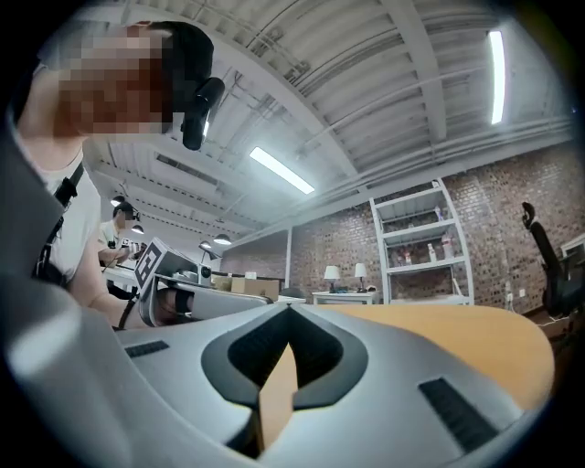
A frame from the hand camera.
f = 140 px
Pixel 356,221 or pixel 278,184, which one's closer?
pixel 356,221
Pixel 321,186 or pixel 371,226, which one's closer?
pixel 371,226
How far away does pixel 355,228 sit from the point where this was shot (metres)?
2.27
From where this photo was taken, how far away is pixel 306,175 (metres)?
2.50
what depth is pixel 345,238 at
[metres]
2.34
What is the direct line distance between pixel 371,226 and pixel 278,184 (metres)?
1.96
